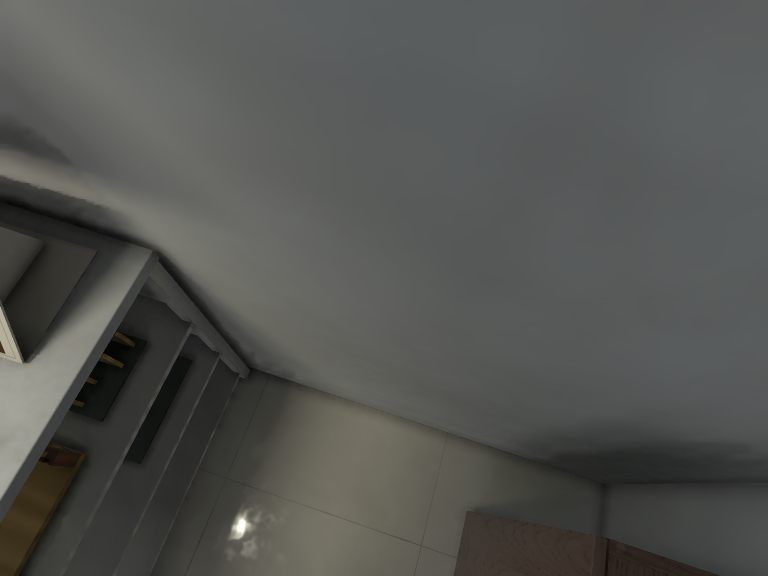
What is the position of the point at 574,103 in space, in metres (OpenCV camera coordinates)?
(0.117, -0.113, 0.274)

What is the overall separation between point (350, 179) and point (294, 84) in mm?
101

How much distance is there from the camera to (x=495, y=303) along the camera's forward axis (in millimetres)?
539

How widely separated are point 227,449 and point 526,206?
1269 mm

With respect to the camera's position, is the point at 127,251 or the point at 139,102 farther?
the point at 127,251

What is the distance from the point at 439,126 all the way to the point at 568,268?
20.0 cm

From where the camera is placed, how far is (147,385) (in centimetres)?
89.5

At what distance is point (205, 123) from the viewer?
1.316 feet

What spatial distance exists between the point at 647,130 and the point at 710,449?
752 mm

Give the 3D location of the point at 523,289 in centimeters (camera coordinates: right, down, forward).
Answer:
(15.3, 0.2, 49.0)

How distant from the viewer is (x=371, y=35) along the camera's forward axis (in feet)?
0.90

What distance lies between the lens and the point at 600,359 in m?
0.59

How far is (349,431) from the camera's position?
1393 mm

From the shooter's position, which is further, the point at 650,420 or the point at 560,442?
the point at 560,442

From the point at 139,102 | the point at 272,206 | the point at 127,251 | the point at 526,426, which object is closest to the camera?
the point at 139,102

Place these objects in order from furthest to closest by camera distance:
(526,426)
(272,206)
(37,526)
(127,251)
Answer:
(526,426)
(37,526)
(127,251)
(272,206)

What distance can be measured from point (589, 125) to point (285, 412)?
1.30m

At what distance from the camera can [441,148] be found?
34.1 centimetres

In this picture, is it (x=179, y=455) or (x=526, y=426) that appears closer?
(x=526, y=426)

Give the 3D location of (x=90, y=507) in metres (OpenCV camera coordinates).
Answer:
(-0.527, 0.394, 0.801)

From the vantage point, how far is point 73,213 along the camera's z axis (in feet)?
2.30

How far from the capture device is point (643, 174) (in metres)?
0.31

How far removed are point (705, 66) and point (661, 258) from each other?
0.597 ft
